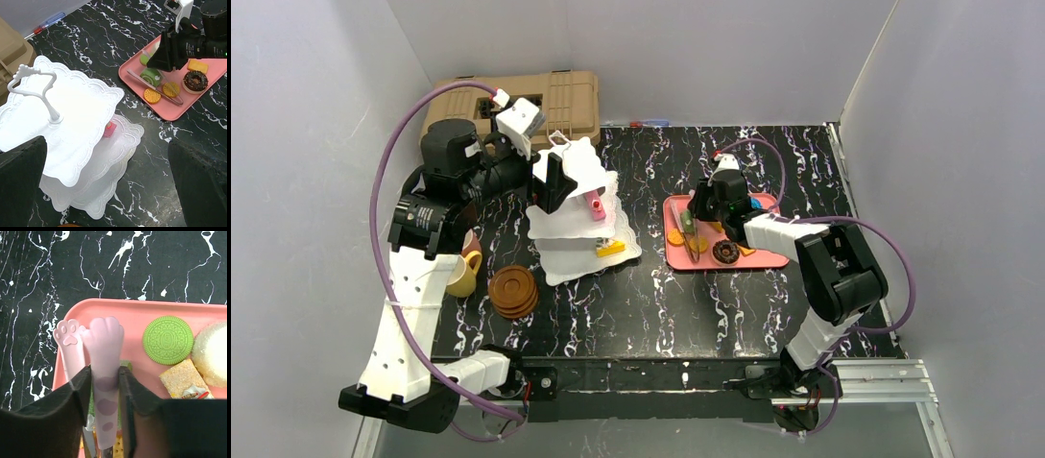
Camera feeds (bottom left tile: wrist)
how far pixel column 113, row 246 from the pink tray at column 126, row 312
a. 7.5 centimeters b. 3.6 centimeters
a.
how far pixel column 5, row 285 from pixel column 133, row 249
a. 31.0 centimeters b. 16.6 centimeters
b.
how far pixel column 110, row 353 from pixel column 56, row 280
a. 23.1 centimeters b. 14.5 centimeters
b.
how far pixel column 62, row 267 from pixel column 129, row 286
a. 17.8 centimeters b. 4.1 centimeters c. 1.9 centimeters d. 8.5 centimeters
d.
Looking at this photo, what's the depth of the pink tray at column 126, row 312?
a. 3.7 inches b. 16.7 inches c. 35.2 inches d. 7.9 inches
d.
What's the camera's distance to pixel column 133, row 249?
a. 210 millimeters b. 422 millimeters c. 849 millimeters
a.
